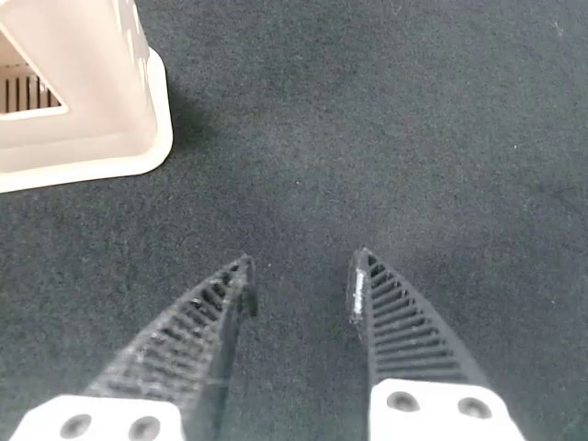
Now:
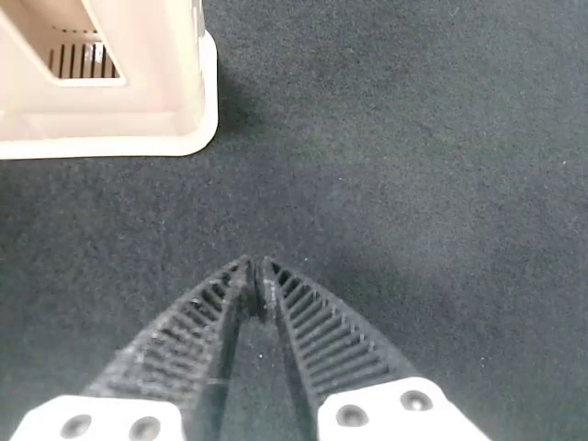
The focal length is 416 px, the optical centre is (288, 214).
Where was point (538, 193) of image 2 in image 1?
[492, 179]
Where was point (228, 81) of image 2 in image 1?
[180, 97]
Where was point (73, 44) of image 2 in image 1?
[19, 76]
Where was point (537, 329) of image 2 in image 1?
[500, 311]
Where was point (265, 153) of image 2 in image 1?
[223, 165]
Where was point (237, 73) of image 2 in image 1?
[189, 88]
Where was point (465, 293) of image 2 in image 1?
[427, 283]
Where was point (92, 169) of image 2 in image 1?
[51, 196]
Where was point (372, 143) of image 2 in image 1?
[326, 145]
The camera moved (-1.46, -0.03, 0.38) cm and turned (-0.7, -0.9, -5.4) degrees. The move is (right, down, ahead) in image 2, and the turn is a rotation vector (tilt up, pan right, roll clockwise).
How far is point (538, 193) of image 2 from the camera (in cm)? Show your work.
Same point in image 1: (492, 179)
Lens distortion: small
Corrected for the turn = (492, 179) rotated by (0.7, 0.9, 5.4) degrees = (503, 193)
Parallax in x = 503 - 538 = -35 px
Pixels from centre = 503 - 288 = 215 px
Depth = (focal length * move right - pixels from centre * move ahead) / parallax = (416 * (-1.46) - 215 * 0.38) / (-35) = (-607.36 - 81.7) / (-35) = -689.06 / (-35) = 19.7 cm
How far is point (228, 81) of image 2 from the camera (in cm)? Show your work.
Same point in image 1: (180, 97)
Lens distortion: small
Corrected for the turn = (180, 97) rotated by (0.7, 0.9, 5.4) degrees = (198, 83)
Parallax in x = 198 - 228 = -30 px
Pixels from centre = 198 - 288 = -90 px
Depth = (focal length * move right - pixels from centre * move ahead) / parallax = (416 * (-1.46) - (-90) * 0.38) / (-30) = (-607.36 - (-34.2)) / (-30) = -573.16 / (-30) = 19.1 cm
